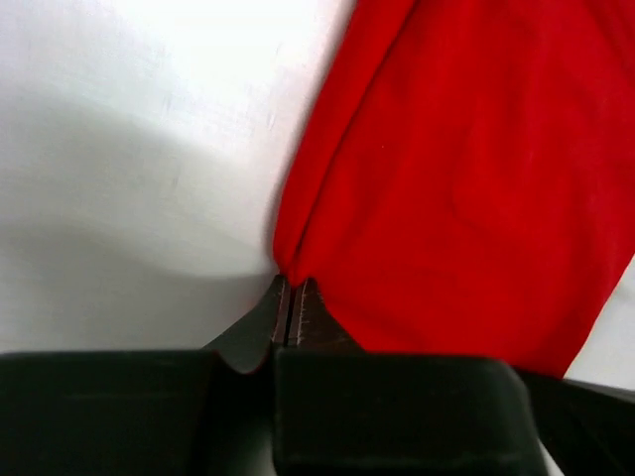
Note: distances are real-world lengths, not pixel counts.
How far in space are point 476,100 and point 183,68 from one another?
0.363ft

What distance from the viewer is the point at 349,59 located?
0.413 feet

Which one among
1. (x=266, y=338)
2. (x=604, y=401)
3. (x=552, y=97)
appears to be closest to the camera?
(x=266, y=338)

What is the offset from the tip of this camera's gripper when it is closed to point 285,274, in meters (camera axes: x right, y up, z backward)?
(-0.004, 0.005, 0.003)

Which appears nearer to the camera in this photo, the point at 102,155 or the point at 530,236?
the point at 102,155

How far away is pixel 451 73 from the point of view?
0.144m

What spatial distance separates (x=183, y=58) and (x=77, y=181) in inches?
1.81

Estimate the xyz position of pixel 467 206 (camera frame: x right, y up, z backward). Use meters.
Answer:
(0.069, 0.015, -0.171)

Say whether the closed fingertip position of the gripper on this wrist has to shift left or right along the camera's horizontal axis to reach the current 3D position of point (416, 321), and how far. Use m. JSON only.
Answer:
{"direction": "right", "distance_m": 0.056}

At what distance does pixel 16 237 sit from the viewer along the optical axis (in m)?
0.107

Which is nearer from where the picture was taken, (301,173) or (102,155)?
(102,155)

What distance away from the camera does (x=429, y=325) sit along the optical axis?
18.9cm

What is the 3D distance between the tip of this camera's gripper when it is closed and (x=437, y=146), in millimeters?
78

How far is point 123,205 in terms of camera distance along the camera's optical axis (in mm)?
117

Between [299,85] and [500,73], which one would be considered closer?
[299,85]

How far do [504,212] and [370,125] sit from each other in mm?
83

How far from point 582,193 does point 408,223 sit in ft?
0.343

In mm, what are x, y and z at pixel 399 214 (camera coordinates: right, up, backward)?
(36, 11, -157)

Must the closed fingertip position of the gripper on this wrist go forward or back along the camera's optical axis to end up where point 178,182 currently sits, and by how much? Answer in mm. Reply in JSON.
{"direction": "back", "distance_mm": 28}

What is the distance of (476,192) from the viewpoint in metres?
0.168

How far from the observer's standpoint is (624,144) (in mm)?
188

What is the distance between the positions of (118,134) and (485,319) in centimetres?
19.0

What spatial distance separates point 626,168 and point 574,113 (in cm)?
5.0

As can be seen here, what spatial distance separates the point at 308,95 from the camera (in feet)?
0.428

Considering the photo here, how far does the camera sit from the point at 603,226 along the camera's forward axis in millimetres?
207

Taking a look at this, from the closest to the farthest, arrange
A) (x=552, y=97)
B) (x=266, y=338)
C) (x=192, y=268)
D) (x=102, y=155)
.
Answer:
1. (x=266, y=338)
2. (x=102, y=155)
3. (x=192, y=268)
4. (x=552, y=97)

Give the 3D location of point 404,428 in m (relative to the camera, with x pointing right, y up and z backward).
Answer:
(0.007, -0.015, -0.030)
